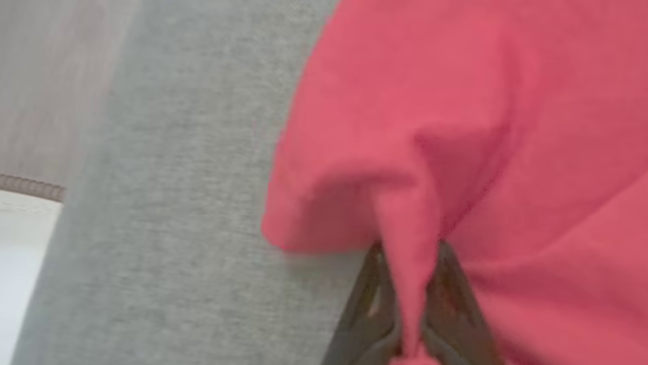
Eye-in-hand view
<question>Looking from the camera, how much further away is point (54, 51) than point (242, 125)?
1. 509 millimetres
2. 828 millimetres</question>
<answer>1. 509 millimetres</answer>
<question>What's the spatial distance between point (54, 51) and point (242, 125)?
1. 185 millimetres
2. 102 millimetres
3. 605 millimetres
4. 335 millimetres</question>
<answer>3. 605 millimetres</answer>
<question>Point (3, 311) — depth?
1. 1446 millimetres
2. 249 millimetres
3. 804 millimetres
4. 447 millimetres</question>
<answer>4. 447 millimetres</answer>
